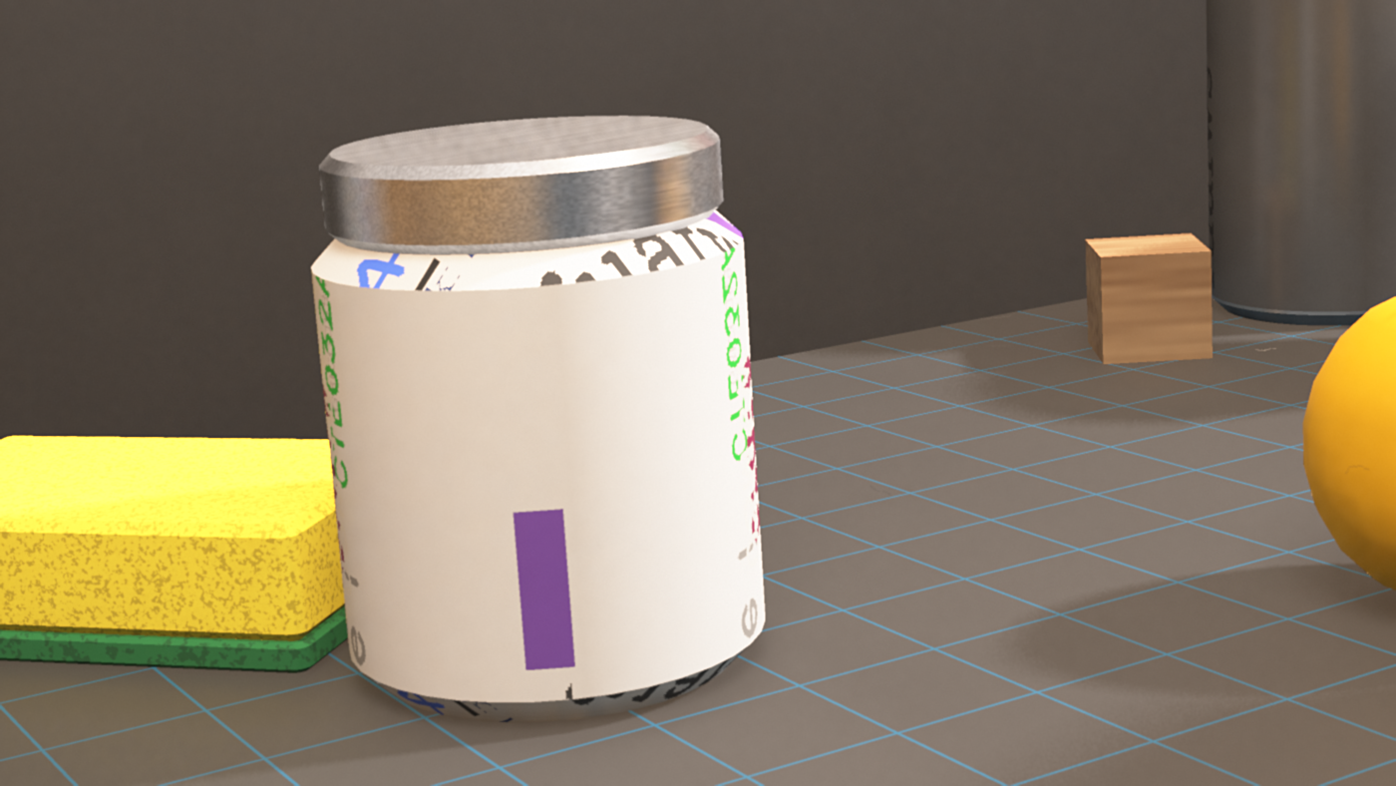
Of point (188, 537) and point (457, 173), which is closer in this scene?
point (457, 173)

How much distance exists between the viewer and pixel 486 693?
0.401m

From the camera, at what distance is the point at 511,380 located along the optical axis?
38.7 cm

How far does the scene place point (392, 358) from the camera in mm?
393

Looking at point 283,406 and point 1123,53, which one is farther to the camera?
point 1123,53

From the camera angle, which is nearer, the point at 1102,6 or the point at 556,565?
the point at 556,565

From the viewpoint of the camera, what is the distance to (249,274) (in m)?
0.928

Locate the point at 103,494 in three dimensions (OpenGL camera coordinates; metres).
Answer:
(-0.119, -0.020, -0.465)

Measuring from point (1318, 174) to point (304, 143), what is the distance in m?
0.425

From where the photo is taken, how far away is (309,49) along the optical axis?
925 mm

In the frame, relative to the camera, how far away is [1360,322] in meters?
0.433

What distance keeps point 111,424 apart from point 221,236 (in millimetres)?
85

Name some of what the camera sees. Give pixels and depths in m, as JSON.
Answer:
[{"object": "block", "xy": [1149, 298], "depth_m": 0.649}]

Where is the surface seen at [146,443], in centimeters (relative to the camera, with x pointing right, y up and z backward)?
(-12.0, -1.1, -50.6)

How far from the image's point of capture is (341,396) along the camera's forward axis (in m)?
0.407

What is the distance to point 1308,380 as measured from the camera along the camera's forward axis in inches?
24.41

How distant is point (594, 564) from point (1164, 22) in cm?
82.1
